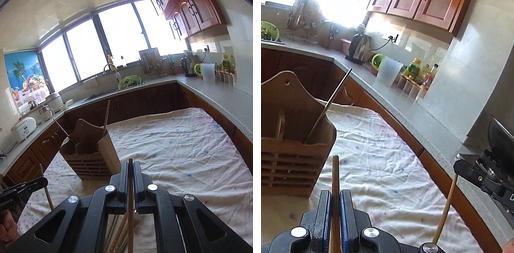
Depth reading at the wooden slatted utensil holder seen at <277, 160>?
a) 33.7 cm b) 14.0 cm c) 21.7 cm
c)
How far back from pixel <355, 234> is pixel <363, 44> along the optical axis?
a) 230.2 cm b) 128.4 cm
b)
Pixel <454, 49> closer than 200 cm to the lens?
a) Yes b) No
a)
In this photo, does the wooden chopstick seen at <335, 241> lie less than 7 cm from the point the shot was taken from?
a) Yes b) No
b)
